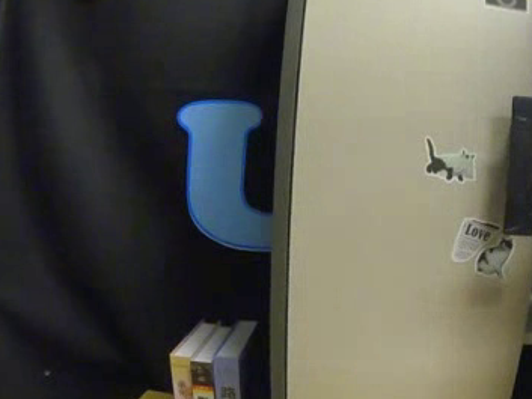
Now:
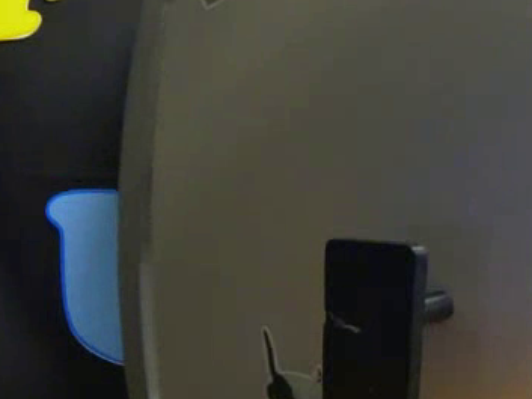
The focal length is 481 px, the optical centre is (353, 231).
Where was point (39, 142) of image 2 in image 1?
[174, 65]
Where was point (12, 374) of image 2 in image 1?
[132, 259]
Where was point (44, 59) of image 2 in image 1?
out of view
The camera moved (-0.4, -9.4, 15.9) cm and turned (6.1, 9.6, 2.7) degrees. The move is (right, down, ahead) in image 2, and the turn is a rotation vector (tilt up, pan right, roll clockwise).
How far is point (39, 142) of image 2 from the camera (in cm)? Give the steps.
Match in image 1: (174, 65)
Lens distortion: too large to triangulate
Depth by eye ≈ 61.6 cm
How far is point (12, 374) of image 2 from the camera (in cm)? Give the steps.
Match in image 1: (132, 259)
Lens distortion: too large to triangulate
Depth by eye ≈ 61.8 cm
